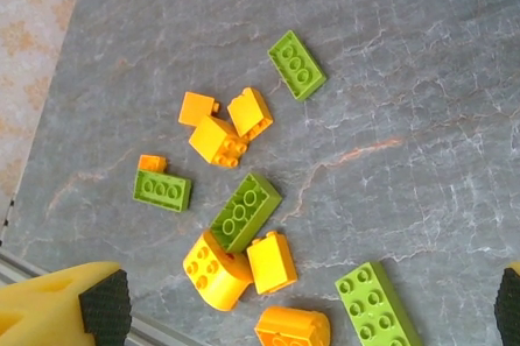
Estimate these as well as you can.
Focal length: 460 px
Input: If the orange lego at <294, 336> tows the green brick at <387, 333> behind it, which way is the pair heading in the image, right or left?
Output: left
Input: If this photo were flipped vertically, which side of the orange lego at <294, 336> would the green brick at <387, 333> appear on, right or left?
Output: right
